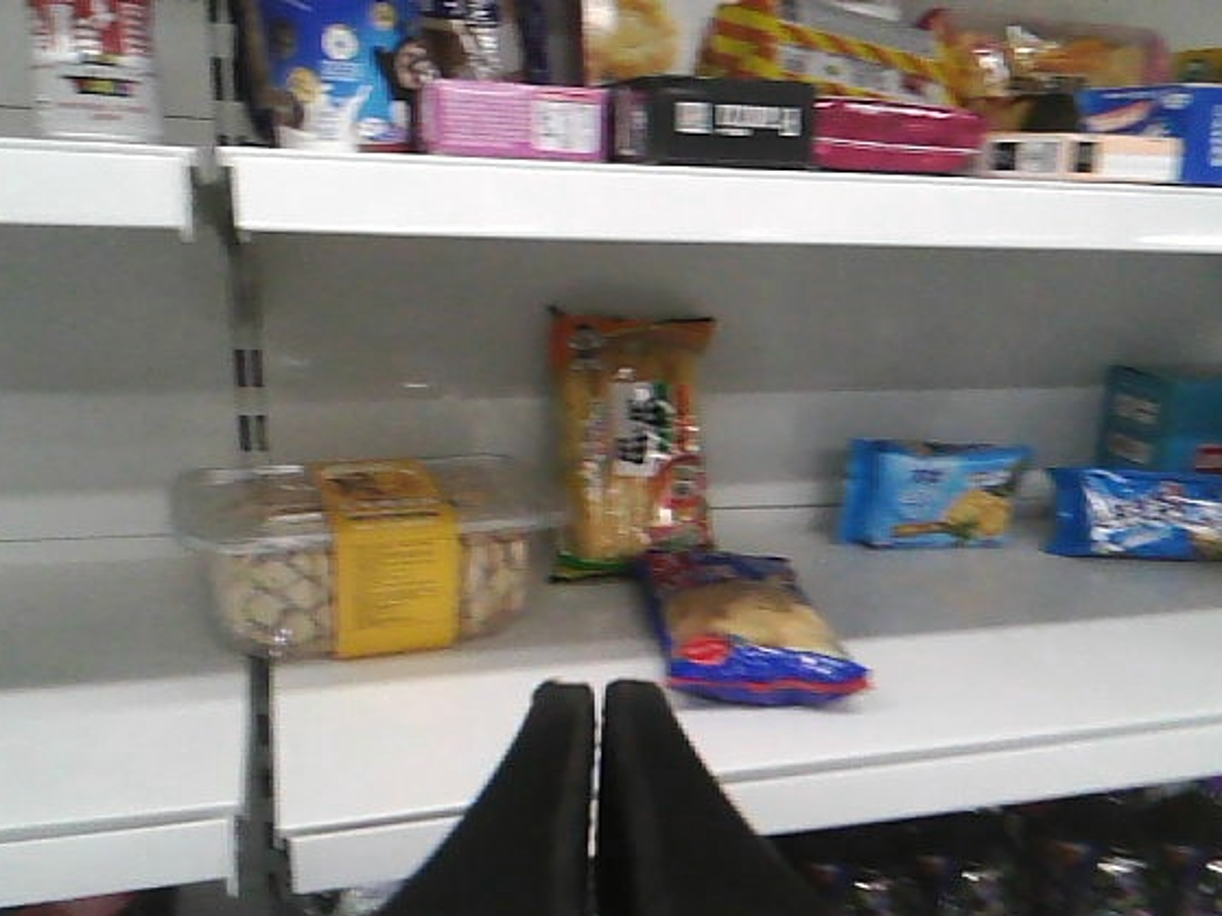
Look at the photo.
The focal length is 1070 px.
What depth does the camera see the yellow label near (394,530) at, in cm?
roughly 63.0 cm
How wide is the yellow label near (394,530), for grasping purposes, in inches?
roughly 2.9 in
